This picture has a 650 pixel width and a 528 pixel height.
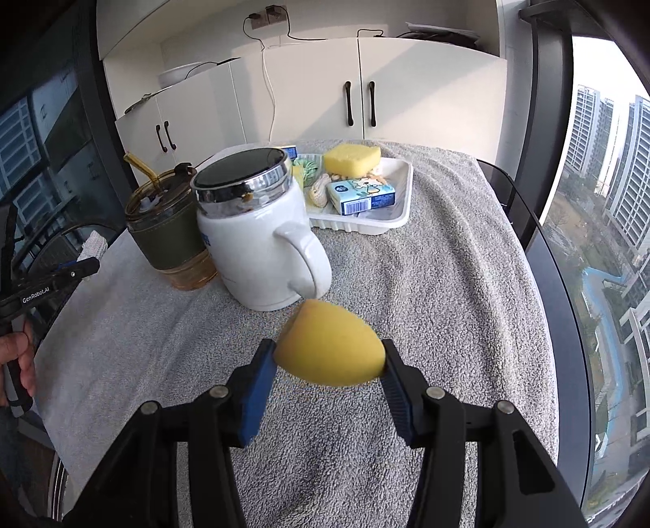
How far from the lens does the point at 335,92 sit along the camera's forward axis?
1.696 ft

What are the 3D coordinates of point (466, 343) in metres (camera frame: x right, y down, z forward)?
(0.114, 0.050, 0.174)

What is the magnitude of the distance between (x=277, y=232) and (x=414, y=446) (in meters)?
0.141

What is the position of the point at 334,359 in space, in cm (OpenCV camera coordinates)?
(0.3, 3.1, 9.6)

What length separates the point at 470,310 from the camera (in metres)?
0.193

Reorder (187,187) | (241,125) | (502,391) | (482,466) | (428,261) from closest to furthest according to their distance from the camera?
(482,466) → (502,391) → (187,187) → (428,261) → (241,125)

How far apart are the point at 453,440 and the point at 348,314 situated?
0.225 ft

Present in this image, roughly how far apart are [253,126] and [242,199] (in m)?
0.688

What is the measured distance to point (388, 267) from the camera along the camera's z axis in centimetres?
23.4

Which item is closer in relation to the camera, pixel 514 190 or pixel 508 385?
pixel 508 385

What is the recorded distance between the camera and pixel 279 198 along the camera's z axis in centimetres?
15.7

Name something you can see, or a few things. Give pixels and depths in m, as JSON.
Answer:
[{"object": "yellow egg-shaped sponge", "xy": [329, 345], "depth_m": 0.097}, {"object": "white plastic tray", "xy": [399, 204], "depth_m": 0.272}, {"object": "white lidded mug", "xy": [254, 236], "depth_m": 0.158}]

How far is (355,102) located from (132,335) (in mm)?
682

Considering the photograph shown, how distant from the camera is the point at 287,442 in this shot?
13.9cm

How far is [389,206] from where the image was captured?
0.306 metres

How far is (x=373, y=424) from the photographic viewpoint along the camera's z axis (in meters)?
0.144

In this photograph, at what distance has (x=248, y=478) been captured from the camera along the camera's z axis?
0.122 meters

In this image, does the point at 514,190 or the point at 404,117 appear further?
the point at 404,117
